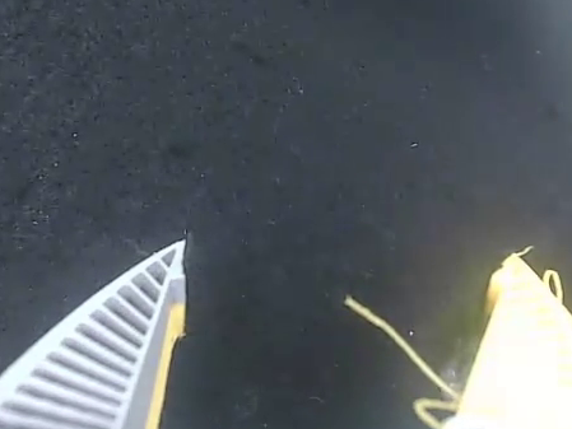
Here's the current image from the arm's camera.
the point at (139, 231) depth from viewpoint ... 8.3 in.
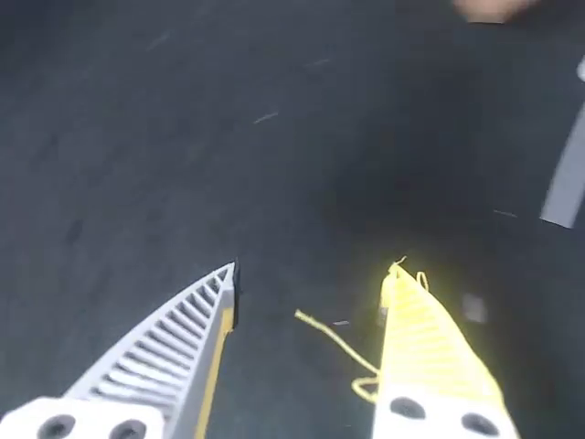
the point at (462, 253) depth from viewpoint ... 8.9 in.
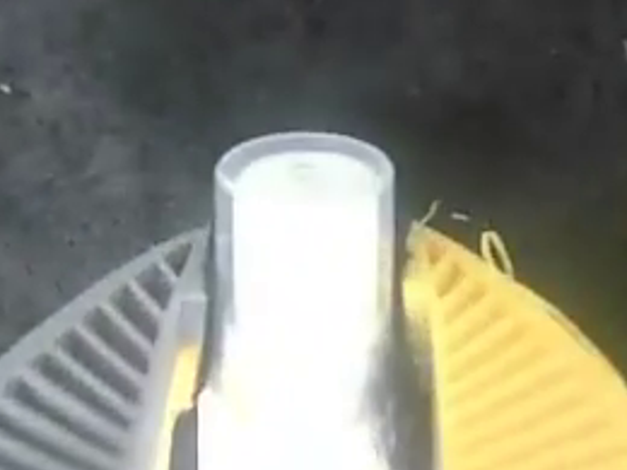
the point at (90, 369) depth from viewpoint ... 4.2 in.
